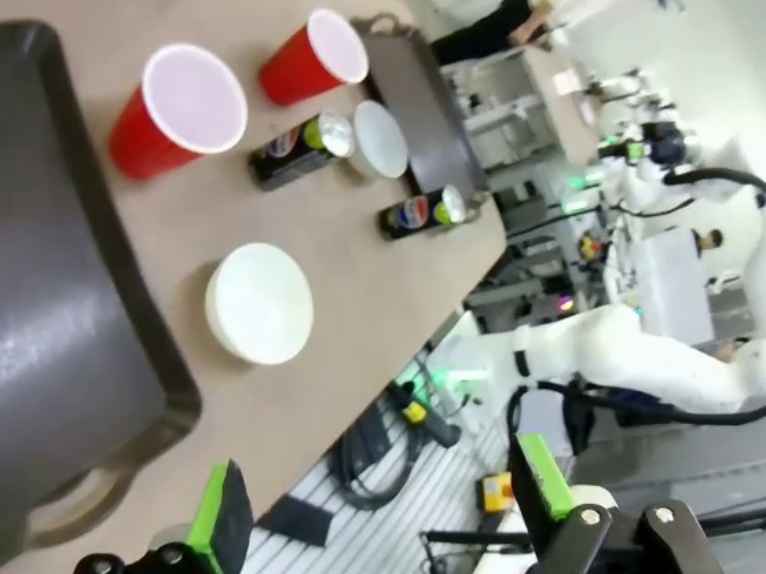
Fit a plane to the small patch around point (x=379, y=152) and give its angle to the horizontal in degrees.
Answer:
~1 degree
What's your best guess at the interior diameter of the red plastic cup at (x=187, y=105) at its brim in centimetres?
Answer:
~8.8 cm
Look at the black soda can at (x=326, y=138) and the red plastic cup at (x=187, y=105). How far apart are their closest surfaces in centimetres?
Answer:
~8.0 cm
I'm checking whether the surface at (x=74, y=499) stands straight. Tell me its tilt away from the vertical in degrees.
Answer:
~88 degrees
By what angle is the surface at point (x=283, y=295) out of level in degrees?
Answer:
~5 degrees
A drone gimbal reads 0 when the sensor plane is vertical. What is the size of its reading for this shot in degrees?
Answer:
~35 degrees
